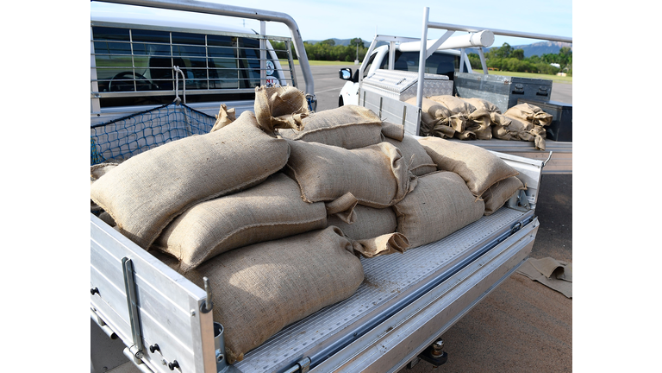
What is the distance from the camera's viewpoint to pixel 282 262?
155cm

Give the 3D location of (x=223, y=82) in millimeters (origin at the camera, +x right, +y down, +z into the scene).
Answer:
(-909, -880, 3576)

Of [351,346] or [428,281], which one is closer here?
[351,346]

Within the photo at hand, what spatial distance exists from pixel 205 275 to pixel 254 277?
0.18 m

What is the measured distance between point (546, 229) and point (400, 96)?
2146 millimetres

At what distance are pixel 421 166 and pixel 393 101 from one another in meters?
1.65

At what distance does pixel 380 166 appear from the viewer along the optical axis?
2.25 metres

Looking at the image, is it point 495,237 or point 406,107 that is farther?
point 406,107

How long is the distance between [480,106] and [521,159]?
169cm

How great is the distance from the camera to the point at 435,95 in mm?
5305

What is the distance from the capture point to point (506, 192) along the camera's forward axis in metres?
2.82

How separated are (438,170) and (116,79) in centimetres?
235

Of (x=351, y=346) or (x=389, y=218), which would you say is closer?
(x=351, y=346)

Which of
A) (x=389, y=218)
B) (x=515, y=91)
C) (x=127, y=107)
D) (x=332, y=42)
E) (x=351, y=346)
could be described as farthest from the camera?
(x=332, y=42)

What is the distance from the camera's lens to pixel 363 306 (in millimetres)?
1612

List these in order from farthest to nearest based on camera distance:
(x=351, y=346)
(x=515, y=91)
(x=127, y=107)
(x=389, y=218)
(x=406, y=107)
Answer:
1. (x=515, y=91)
2. (x=406, y=107)
3. (x=127, y=107)
4. (x=389, y=218)
5. (x=351, y=346)

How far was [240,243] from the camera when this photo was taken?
1.59 m

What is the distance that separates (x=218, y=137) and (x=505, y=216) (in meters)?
1.92

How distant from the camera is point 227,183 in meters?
1.70

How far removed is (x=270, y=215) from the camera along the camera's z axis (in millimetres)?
1636

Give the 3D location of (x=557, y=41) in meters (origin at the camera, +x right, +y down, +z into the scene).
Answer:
(2.71, -1.73, 5.05)

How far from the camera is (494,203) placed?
2.73m

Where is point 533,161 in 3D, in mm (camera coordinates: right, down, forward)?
(1415, -172, 2955)
